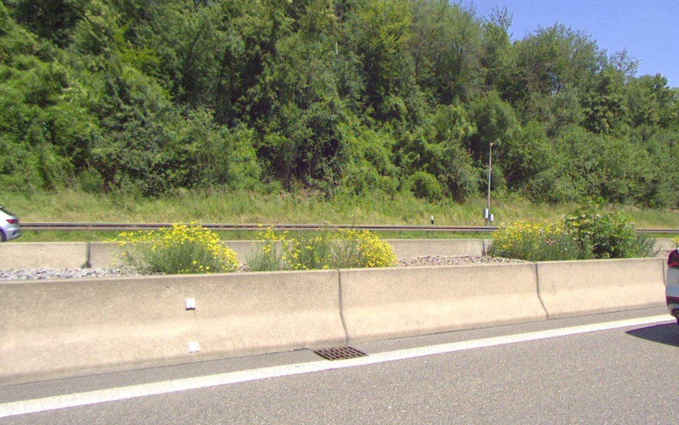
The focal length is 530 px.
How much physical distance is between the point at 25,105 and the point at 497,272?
99.2ft

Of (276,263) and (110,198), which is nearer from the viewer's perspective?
(276,263)

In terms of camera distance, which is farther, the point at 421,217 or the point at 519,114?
the point at 519,114

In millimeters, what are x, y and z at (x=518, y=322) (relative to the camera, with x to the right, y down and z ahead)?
(2545, 1496, 7493)

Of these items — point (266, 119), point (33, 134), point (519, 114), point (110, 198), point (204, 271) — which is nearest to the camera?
point (204, 271)

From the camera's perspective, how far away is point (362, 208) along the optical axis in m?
34.0

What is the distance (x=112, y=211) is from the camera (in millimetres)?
25948

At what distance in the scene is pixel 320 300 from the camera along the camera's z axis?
6.22 meters

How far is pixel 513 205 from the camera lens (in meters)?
42.0

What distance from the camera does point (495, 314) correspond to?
744cm

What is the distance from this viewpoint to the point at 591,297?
8631 mm

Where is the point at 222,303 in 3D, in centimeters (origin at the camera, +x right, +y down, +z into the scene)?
(-125, 93, 565)

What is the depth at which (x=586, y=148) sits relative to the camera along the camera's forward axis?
50.7 m

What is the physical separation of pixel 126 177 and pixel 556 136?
129 feet

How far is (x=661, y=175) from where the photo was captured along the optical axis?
201 ft

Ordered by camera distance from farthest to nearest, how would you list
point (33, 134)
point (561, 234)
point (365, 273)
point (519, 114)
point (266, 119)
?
point (519, 114) → point (266, 119) → point (33, 134) → point (561, 234) → point (365, 273)

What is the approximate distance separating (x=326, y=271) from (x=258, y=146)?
108ft

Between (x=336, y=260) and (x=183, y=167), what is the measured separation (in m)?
25.9

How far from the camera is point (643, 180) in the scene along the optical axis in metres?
56.5

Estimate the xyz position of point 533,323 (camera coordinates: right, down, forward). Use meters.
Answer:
(2.73, 1.50, 7.40)

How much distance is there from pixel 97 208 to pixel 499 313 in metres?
23.3

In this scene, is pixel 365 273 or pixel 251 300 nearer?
pixel 251 300

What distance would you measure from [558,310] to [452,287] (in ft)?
6.81
